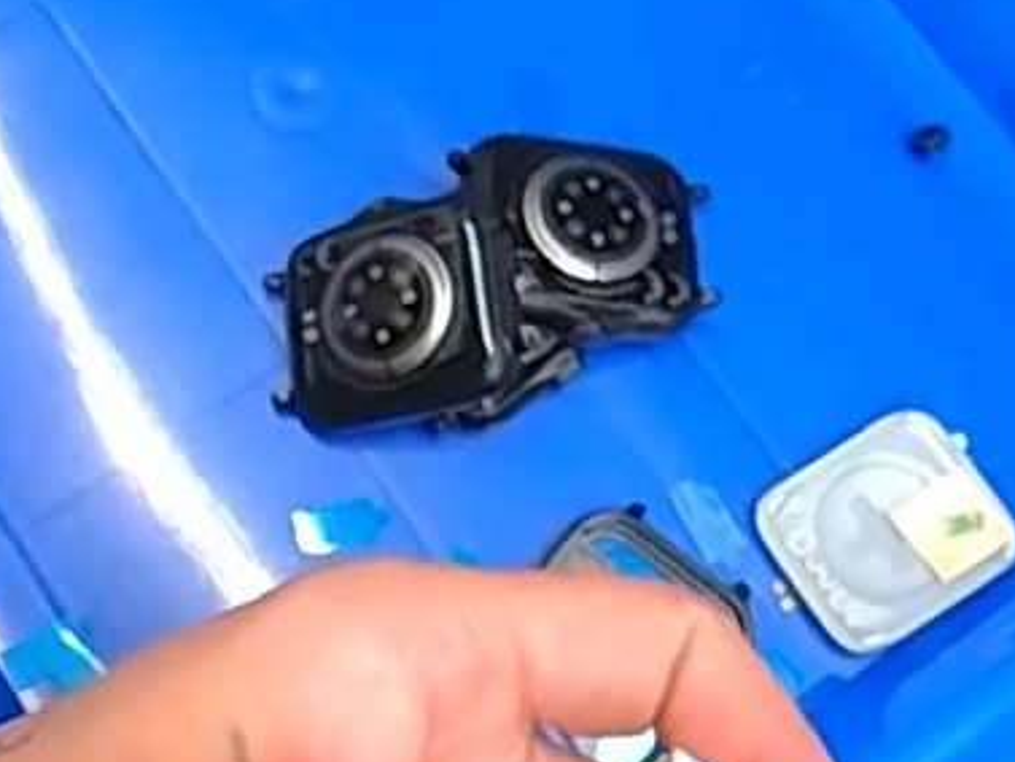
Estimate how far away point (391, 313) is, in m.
0.284
